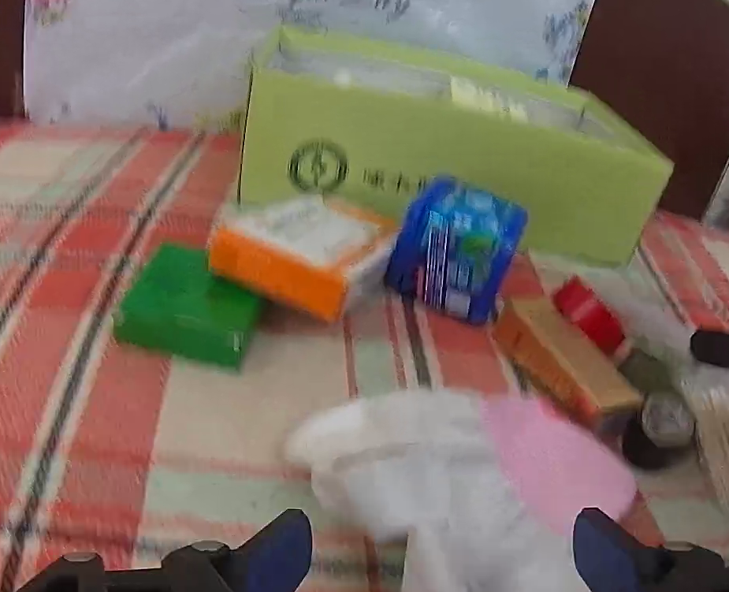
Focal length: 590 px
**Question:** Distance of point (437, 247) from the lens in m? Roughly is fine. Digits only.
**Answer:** 0.29

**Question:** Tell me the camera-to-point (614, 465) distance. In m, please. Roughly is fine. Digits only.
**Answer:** 0.23

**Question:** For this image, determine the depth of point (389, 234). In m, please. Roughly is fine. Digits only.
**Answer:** 0.32

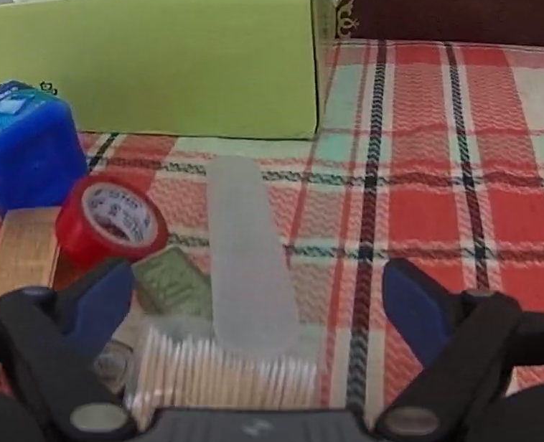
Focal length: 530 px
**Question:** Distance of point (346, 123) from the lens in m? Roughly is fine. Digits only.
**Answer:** 0.30

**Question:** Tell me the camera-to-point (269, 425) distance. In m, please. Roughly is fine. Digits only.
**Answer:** 0.06

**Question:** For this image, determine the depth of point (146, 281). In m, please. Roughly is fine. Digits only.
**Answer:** 0.20

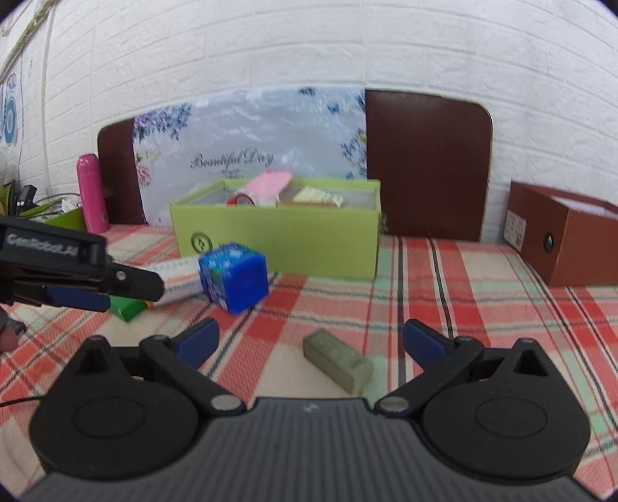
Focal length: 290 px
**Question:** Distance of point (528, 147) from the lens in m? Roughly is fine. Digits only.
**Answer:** 0.37

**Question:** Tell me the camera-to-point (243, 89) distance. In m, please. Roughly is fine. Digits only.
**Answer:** 0.45

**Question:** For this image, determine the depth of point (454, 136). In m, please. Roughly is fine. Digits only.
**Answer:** 0.39

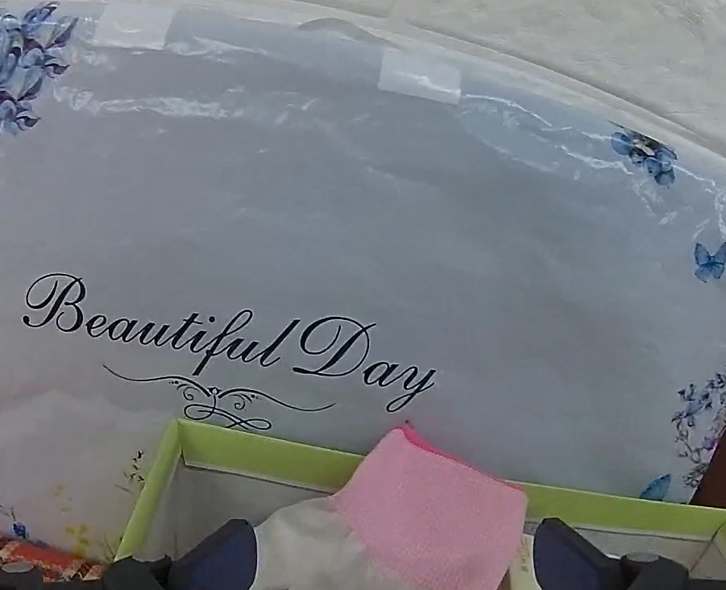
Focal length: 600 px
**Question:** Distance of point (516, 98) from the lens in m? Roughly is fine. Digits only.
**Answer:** 0.21

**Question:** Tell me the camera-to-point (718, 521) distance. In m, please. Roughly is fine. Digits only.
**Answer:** 0.25

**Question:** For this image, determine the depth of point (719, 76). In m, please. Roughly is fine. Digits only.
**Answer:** 0.22

